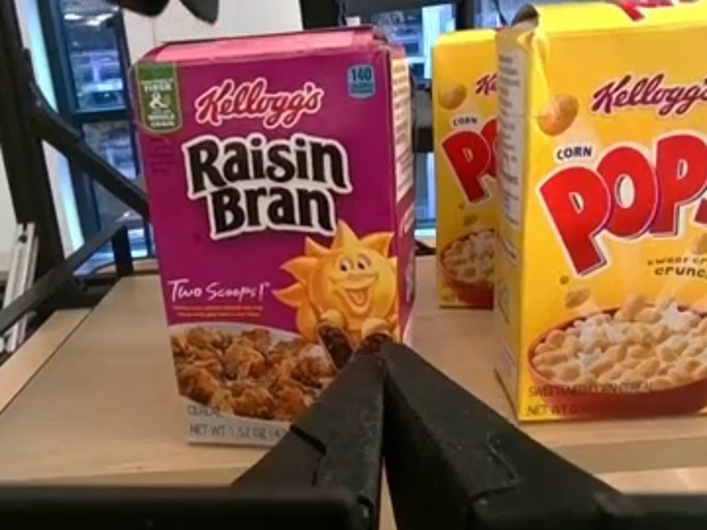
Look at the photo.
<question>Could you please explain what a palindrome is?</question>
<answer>A palindrome is a word or phrase that reads the same forwards and backwards, such as "level".</answer>
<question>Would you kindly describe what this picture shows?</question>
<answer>A dark gripper is in front of a purple Raisin Bran box and two yellow Corn Pops boxes standing on a light wooden surface, with windows behind them.</answer>
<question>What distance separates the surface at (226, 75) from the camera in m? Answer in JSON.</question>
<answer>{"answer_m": 0.171}</answer>
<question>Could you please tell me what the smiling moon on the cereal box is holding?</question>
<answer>It's a smiling sun, holding two scoops.</answer>
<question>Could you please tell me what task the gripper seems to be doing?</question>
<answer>Probably reaching for a cereal box</answer>
